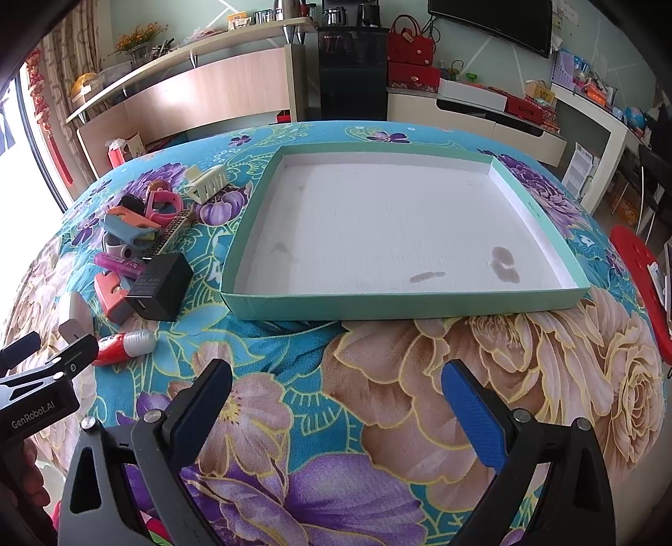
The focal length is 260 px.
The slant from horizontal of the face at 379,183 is 1°.
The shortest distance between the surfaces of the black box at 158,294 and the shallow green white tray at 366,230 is 4 centimetres.
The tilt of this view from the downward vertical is 41°.
